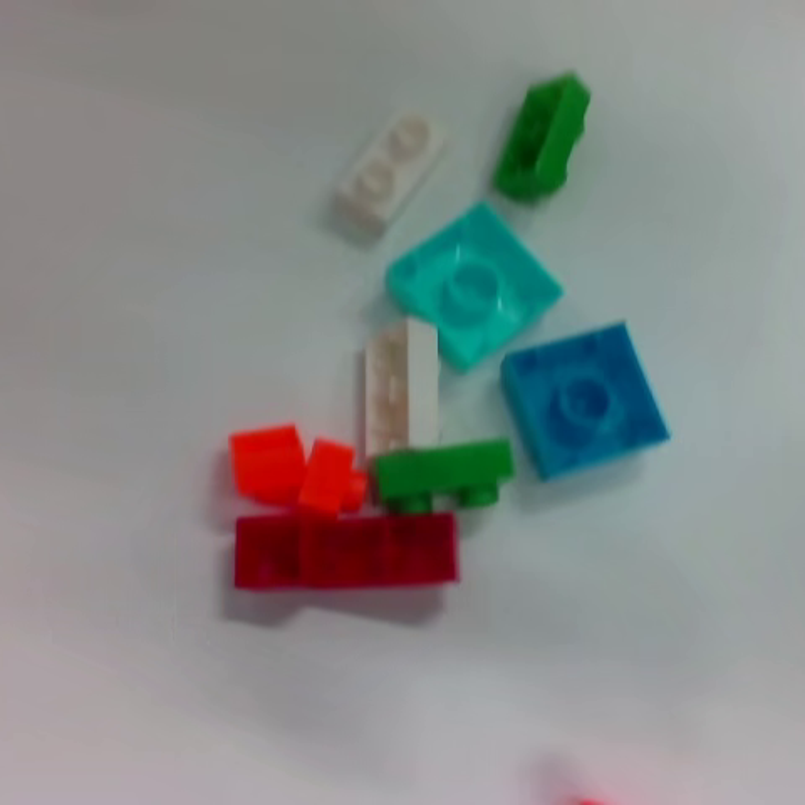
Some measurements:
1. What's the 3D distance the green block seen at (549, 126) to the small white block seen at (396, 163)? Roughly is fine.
41 millimeters.
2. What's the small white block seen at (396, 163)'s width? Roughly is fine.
16 millimeters.
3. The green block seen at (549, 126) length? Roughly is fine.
34 millimeters.
